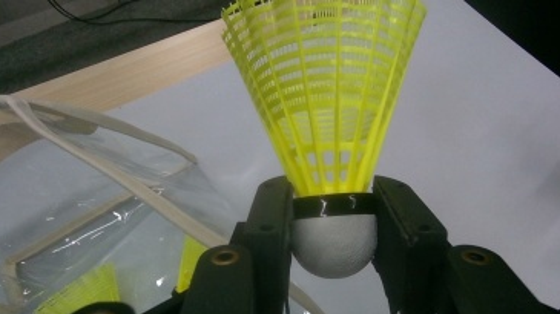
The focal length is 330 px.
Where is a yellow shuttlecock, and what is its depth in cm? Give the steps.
Position in the image: (92, 288)
Endpoints: (36, 309), (115, 280)
Span in the image = sqrt((115 - 36)^2 + (309 - 280)^2) = 84 px
True span ≈ 7.3 cm
Depth = focal length * true span / span in the image = 330 * 7.3 / 84 = 28.7 cm
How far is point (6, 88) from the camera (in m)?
1.171
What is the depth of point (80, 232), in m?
0.337
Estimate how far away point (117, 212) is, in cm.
35.0
